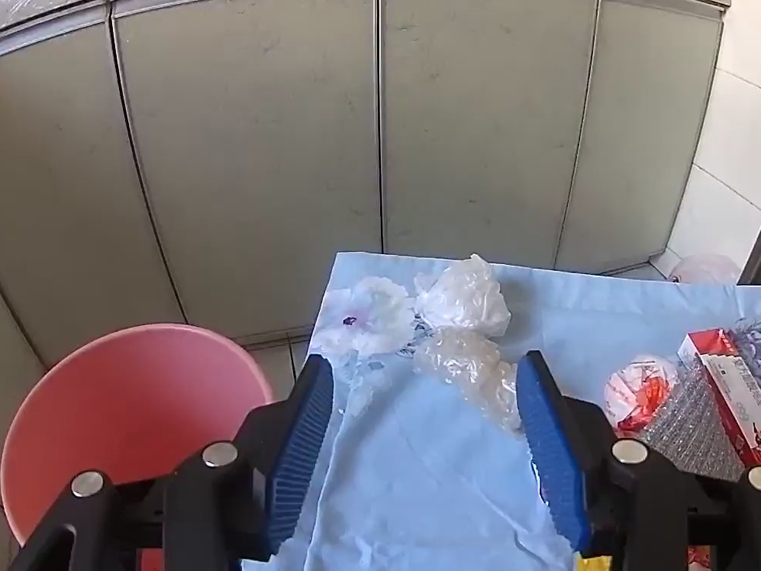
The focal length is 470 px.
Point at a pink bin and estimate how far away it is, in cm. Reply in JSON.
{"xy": [132, 401], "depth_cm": 34.2}
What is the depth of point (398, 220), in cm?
85.2
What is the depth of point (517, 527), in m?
0.232
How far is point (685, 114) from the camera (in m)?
0.939
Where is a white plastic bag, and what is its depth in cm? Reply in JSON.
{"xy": [462, 298], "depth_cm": 32.1}
